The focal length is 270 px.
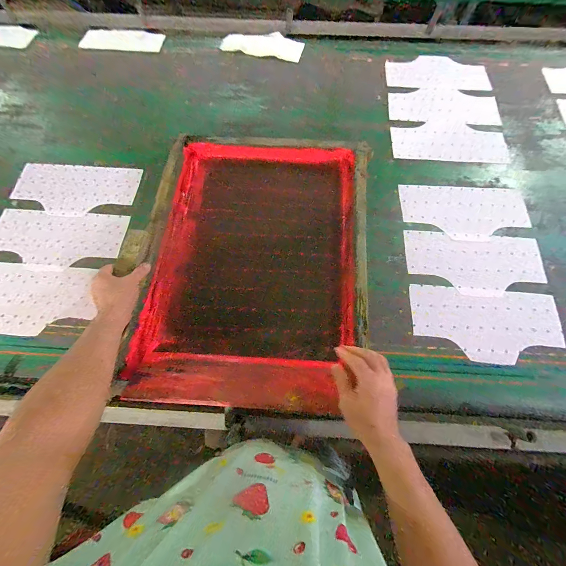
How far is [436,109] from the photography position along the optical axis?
2.791 ft

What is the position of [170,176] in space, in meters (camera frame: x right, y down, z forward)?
(-0.295, -0.280, 0.707)

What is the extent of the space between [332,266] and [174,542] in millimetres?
530

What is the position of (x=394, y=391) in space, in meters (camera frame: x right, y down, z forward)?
(0.179, 0.174, 0.430)

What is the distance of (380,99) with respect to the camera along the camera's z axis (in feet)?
2.882

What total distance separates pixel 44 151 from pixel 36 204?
0.314m

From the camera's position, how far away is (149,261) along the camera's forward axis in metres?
0.603

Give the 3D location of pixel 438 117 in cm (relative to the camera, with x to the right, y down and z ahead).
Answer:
(48.6, -51.9, 84.0)

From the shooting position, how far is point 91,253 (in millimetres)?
679

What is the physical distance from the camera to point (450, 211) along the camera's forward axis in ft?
2.305

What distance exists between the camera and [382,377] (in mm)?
428

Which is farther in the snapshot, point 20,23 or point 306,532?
point 20,23

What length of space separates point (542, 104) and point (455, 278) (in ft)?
2.394

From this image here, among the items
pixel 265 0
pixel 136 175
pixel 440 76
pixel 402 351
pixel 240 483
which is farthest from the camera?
pixel 265 0

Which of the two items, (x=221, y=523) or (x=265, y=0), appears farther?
(x=265, y=0)

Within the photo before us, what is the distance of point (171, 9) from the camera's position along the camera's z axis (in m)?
1.083

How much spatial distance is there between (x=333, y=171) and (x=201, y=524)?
2.459ft

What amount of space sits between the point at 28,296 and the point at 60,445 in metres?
0.448

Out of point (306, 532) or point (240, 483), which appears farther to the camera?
point (240, 483)

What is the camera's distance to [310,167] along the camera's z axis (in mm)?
751

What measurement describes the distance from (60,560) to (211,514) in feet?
0.440

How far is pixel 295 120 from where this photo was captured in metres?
0.833

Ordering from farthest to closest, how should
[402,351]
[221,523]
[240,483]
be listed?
1. [402,351]
2. [240,483]
3. [221,523]
